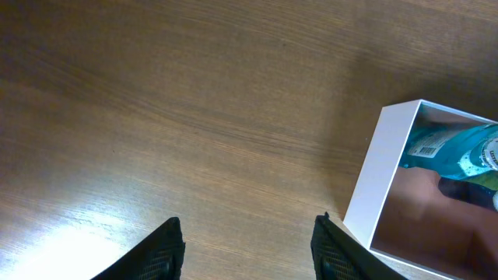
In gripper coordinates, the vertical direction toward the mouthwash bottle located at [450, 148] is down.
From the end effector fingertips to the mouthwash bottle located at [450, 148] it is 28.2 cm.
